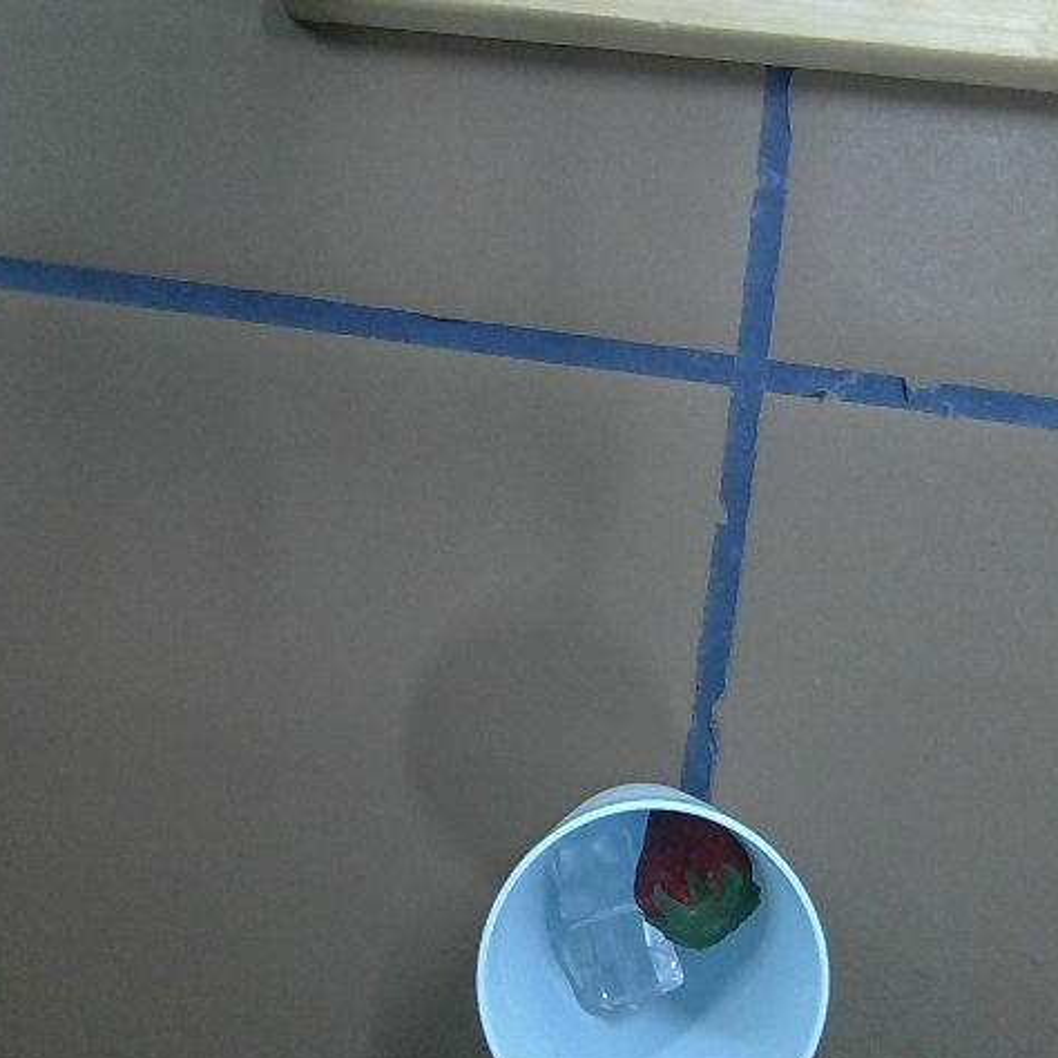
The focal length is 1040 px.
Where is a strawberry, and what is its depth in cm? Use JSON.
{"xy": [697, 891], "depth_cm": 31.1}
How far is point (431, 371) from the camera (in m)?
0.34
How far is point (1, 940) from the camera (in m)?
0.32
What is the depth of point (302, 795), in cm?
32.5
